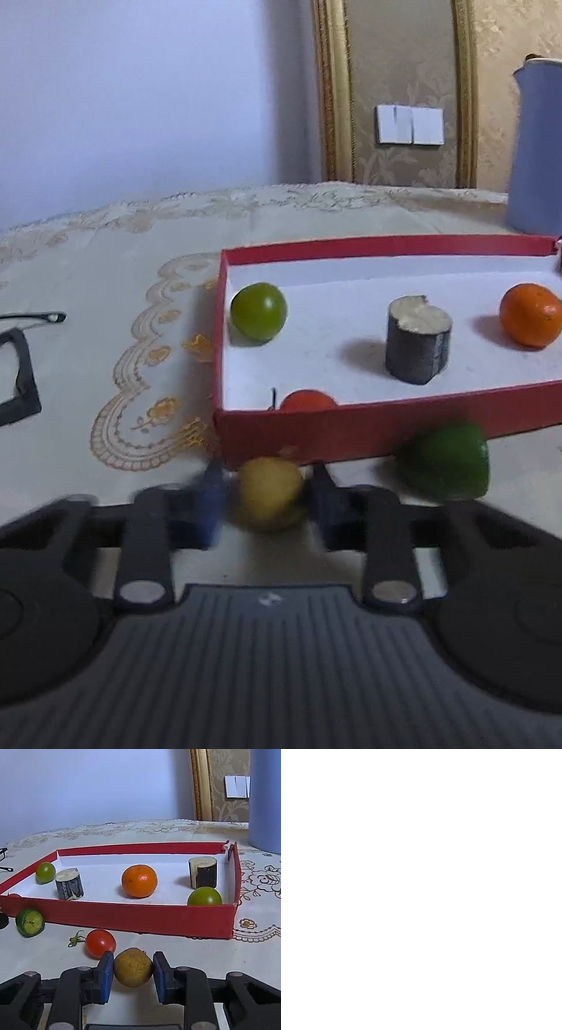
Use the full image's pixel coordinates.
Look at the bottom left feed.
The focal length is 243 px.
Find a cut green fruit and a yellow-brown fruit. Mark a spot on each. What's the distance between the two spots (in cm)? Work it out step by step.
Cut green fruit: pixel (30, 922), depth: about 25.1 cm
Yellow-brown fruit: pixel (132, 967), depth: about 12.4 cm
Difference in the image plane: about 11.4 cm
Depth difference = 25.1 - 12.4 = 12.7 cm
Straight-line distance = sqrt(difference in the image plane^2 + depth difference^2) = sqrt(11.4^2 + 12.7^2) = 17.1 cm
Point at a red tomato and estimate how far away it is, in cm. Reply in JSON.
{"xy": [100, 943], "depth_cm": 20.1}
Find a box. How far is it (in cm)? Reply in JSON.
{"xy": [135, 915], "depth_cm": 22.0}
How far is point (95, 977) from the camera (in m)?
0.099
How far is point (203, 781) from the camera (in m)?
0.837
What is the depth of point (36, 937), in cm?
25.1
